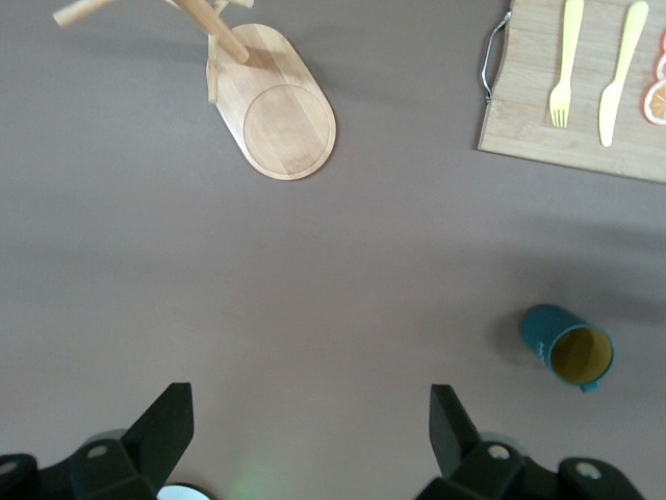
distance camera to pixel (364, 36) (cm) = 54.0
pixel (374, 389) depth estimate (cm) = 62.7
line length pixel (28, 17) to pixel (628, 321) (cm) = 95.9
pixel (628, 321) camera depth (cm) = 59.1
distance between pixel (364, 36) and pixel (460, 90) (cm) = 14.8
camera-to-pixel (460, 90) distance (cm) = 54.6
